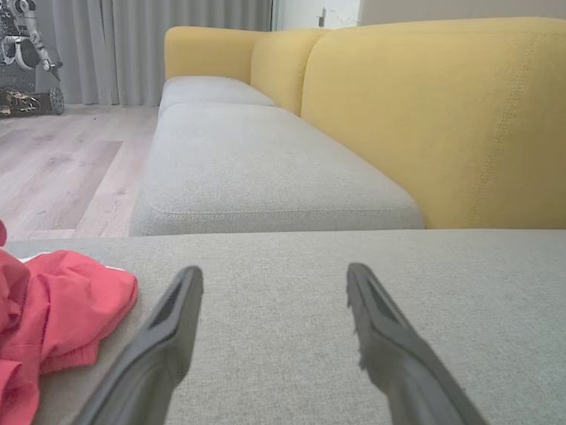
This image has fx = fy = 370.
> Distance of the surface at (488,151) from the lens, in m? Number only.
0.660
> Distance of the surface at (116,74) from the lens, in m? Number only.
3.366
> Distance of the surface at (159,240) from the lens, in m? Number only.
0.444
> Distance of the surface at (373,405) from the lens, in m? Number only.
0.234
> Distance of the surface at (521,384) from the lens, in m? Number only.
0.258
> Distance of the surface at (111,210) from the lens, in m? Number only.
1.354
